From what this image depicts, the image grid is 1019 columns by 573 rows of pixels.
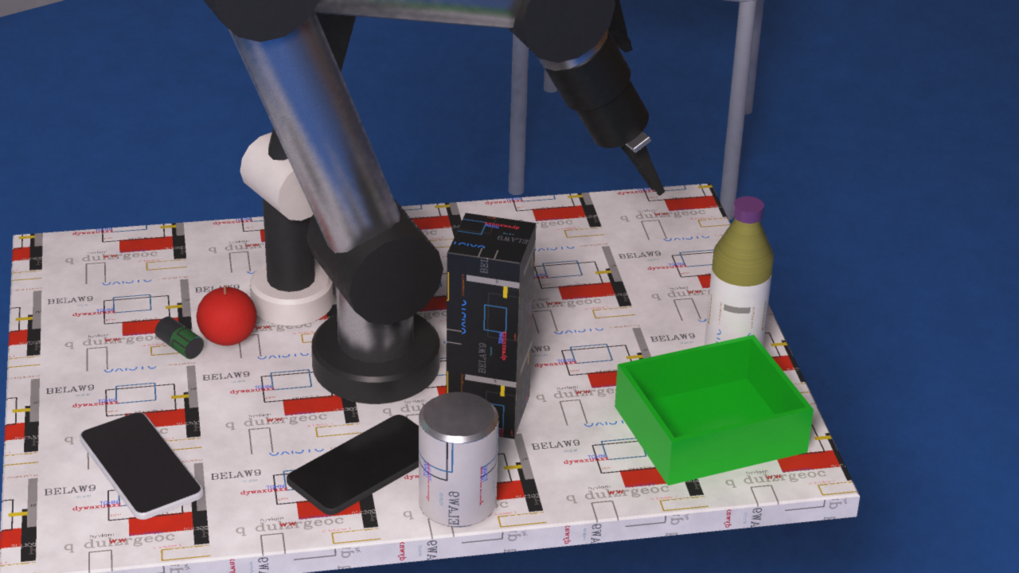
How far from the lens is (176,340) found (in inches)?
83.27

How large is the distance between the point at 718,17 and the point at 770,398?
2289mm

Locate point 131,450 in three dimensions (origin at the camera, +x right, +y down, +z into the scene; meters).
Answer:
(-0.368, 0.160, 1.987)

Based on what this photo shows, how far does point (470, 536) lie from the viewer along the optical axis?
1.916 m

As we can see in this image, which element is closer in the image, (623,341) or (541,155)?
(623,341)

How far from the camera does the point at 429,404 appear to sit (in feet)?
6.214

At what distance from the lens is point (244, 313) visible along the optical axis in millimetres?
2115

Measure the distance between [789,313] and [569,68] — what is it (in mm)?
1457

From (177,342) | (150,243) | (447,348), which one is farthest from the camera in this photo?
(150,243)

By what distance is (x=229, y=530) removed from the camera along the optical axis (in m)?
1.909

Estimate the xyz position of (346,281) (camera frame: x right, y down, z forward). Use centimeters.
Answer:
(-15.8, -0.5, 198.2)

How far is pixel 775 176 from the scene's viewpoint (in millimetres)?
3745

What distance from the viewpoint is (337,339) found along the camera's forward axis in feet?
6.879

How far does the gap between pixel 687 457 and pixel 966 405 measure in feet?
4.437

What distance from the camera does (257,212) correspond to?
3603mm

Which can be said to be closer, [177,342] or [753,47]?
[177,342]

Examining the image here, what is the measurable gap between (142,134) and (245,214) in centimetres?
34.7
